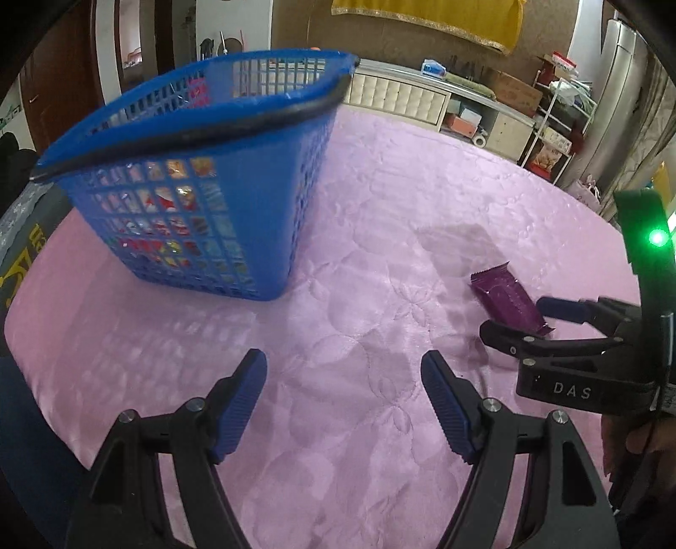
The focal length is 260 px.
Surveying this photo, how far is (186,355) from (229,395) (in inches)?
2.98

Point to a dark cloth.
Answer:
[25, 245]

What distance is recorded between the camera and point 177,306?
148mm

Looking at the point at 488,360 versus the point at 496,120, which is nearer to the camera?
the point at 488,360

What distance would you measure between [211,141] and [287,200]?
4.6 cm

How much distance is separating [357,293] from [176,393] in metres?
0.131

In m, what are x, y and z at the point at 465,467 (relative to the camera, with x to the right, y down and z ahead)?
(0.071, 0.106, 0.109)

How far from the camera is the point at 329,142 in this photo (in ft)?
0.971

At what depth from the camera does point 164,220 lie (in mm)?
94

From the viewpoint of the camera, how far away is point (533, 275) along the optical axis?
0.204 m

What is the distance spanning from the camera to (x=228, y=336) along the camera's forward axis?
14.2 centimetres

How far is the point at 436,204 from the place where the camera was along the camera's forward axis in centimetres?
24.2

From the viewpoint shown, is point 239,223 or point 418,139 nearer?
point 239,223

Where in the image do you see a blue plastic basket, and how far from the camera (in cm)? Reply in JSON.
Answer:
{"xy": [190, 178], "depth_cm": 7.3}

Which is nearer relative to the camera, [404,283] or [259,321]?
[259,321]

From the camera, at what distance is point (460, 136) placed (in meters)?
1.251

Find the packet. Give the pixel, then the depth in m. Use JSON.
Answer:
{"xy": [507, 297], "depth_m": 0.175}

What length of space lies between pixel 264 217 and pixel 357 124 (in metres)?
0.334

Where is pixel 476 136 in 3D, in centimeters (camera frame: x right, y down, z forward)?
(80.0, -87.7, 120.8)

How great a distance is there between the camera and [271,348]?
14.2 cm
